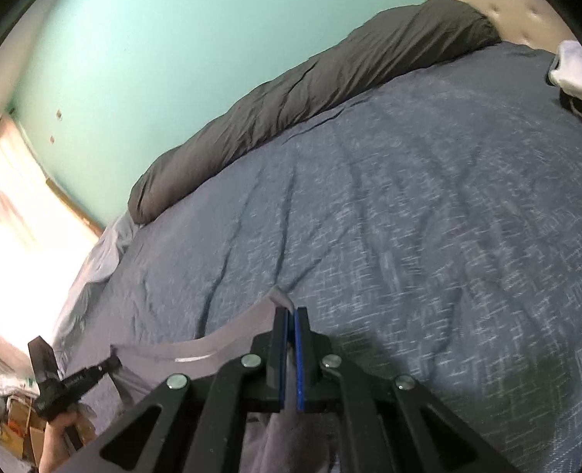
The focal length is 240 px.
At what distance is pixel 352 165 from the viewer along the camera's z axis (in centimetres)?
34.2

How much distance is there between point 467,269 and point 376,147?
0.857 ft

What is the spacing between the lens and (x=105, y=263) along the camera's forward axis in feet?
3.354

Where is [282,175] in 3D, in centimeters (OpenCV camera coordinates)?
(-1.7, -12.5, 47.5)

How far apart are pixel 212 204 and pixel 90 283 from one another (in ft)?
2.867

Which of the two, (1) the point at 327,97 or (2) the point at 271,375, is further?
(1) the point at 327,97

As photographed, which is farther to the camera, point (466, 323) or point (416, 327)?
point (416, 327)

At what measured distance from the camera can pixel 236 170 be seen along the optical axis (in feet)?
2.367

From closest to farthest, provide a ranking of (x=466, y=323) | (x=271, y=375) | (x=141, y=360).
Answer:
(x=271, y=375) < (x=466, y=323) < (x=141, y=360)

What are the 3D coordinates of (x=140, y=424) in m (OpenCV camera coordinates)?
(-0.045, 0.055, 0.043)

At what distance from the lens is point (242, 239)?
37.4 centimetres

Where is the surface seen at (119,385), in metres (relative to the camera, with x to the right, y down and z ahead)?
(-0.262, 0.219, 0.236)

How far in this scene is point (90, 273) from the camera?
97.1cm

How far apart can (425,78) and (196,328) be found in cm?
73.4

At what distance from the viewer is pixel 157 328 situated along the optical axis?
1.103 ft

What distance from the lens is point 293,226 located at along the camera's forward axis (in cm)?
31.5

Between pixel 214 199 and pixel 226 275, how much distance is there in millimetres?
375

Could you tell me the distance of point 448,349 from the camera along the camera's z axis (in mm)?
118

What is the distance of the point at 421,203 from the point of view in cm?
21.2

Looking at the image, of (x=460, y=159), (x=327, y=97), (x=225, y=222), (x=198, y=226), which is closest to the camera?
(x=460, y=159)

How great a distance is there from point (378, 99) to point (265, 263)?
515 mm

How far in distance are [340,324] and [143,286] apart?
553 mm

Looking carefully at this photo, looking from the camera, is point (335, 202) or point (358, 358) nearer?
point (358, 358)
